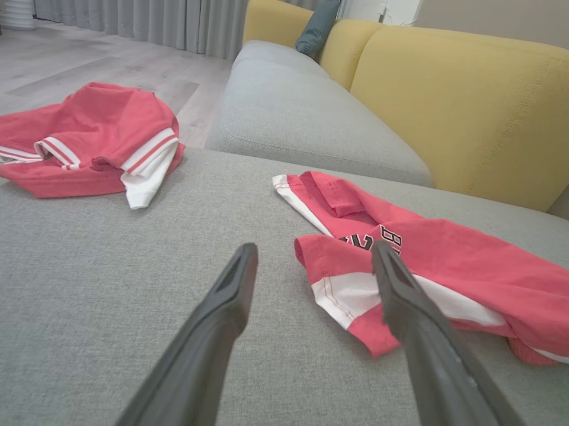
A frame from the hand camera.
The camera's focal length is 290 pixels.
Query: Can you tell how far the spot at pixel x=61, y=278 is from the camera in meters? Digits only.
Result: 0.210
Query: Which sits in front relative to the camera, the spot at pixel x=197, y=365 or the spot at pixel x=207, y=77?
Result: spot at pixel x=197, y=365
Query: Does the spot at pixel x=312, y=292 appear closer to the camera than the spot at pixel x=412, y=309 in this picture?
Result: No
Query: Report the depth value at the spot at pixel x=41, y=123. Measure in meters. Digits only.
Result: 0.357
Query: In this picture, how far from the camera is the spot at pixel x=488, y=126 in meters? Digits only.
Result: 0.621
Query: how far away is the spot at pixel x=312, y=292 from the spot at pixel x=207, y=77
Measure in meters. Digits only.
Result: 2.660
